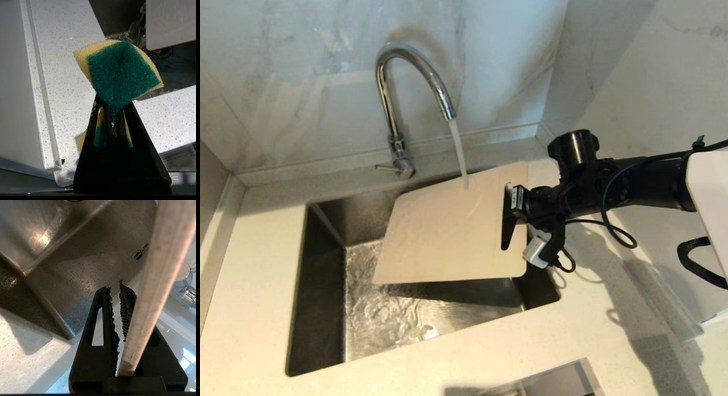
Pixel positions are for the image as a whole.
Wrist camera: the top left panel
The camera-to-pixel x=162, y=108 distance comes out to 285 mm.
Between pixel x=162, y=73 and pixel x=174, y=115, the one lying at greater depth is pixel x=162, y=73.
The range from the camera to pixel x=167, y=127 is 271 mm.
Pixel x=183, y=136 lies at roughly 264 mm from the camera.
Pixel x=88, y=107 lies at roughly 297 mm from the camera.
